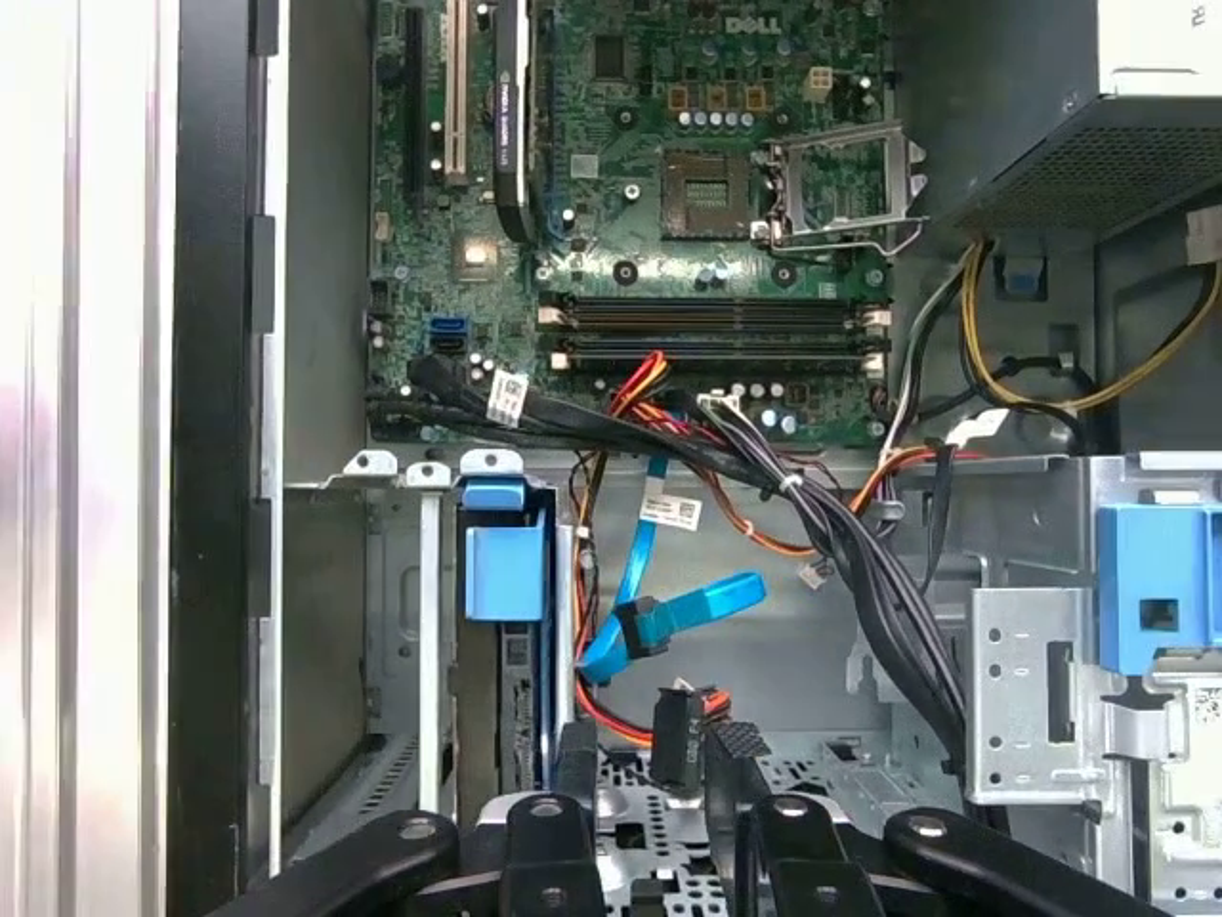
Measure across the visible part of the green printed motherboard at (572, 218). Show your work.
Real size ≈ 23.6 cm
Edges: (371, 215), (886, 225)
Apparent size = √((886 - 371)² + (225 - 215)²) = 515 px
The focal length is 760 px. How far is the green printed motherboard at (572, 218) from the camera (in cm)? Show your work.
Distance from the camera = focal length · real size / apparent size = 760 · 23.6 / 515 = 34.8 cm
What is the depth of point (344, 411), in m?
0.32
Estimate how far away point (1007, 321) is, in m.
0.37
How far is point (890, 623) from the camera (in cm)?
25.2
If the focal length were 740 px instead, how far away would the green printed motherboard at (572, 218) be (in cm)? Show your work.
Distance from the camera = focal length · real size / apparent size = 740 · 23.6 / 515 = 33.9 cm
